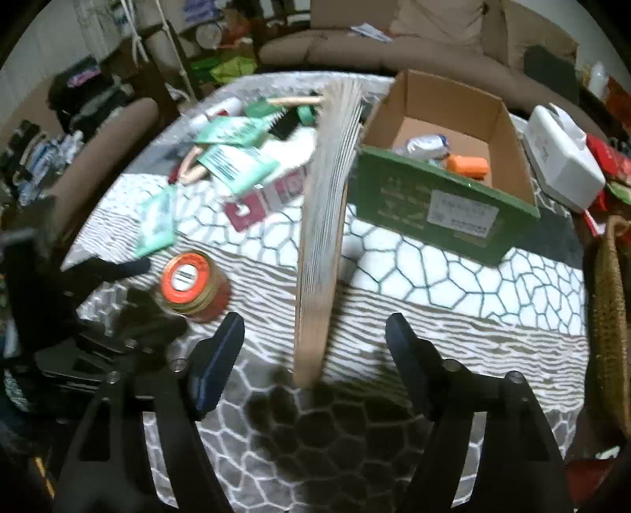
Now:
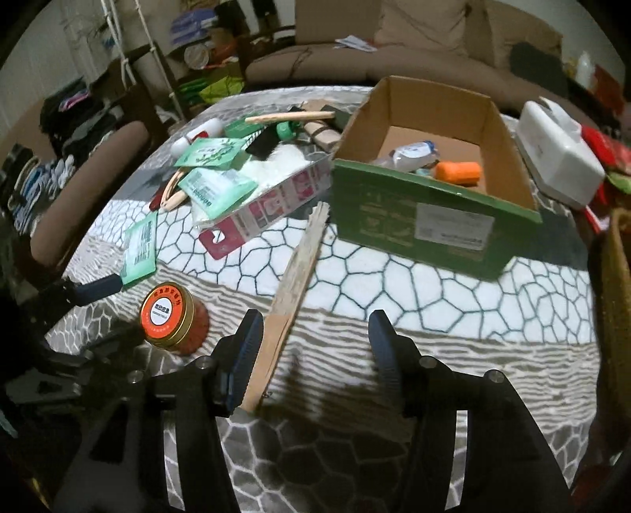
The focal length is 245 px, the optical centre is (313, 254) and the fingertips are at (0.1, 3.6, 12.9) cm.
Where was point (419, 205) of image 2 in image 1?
[434, 192]
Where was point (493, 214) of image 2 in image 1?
[498, 205]
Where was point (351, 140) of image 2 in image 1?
[374, 129]
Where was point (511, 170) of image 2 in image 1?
[516, 168]
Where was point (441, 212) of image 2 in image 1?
[452, 200]
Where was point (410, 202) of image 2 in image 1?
[425, 189]
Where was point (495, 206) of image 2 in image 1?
[500, 199]
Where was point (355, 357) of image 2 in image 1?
[370, 326]
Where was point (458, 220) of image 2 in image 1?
[467, 208]
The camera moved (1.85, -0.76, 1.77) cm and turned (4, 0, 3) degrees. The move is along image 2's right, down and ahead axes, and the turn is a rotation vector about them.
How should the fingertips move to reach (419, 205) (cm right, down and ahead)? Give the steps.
In image 1: (434, 192)
Lens distortion: too large to triangulate
Estimated depth: about 15.5 cm
Right of the camera: about 7.3 cm
Down from the camera: about -3.4 cm
From the fingertips = (right, down, depth) - fingertips = (7.3, -3.4, 15.5) - (0.1, 3.6, 12.9) = (7.2, -7.0, 2.6) cm
If I closed now, would that point be between the fingertips? no
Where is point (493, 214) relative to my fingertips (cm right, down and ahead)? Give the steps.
In image 1: (498, 205)
Lens distortion: too large to triangulate
Estimated depth: about 12.8 cm
Right of the camera: about 12.0 cm
Down from the camera: about -2.7 cm
From the fingertips = (right, down, depth) - fingertips = (12.0, -2.7, 12.8) - (0.1, 3.6, 12.9) = (11.9, -6.3, -0.1) cm
If I closed now, would that point be between the fingertips? no
